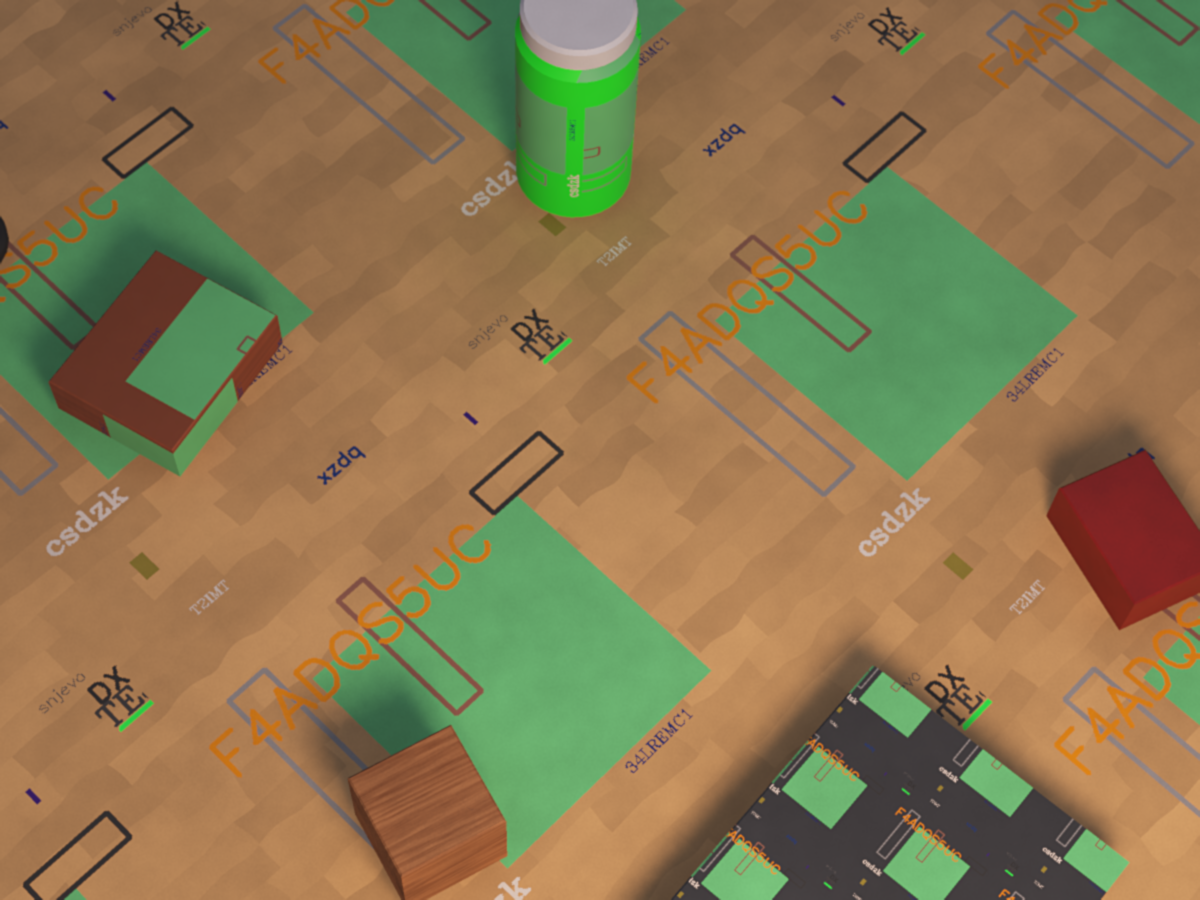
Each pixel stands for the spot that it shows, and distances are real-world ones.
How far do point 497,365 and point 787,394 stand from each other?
0.500ft

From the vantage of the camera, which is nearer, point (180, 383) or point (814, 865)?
point (814, 865)

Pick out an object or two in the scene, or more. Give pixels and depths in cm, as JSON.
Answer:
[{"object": "cube", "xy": [429, 816], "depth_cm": 100.7}, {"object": "block", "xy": [1129, 538], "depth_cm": 110.4}]

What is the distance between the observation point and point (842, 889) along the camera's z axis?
40.15 inches

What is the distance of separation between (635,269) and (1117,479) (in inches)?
10.93

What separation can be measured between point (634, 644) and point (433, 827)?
15.5 centimetres

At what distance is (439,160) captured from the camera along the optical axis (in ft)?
4.055

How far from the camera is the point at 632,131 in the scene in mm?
1183

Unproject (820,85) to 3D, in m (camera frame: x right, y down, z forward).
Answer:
(0.124, -0.205, 1.267)

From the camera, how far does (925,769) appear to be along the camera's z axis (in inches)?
41.24

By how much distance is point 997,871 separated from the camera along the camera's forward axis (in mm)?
1026

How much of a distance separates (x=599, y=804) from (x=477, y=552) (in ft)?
0.474

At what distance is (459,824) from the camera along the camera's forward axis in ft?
3.301

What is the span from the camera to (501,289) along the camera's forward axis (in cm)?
119.9

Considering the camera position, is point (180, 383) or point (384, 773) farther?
point (180, 383)

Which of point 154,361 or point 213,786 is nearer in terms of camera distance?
point 213,786

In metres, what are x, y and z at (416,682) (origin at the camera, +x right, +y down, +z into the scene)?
(-0.089, 0.113, 1.094)

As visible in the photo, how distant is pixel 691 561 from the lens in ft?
3.700
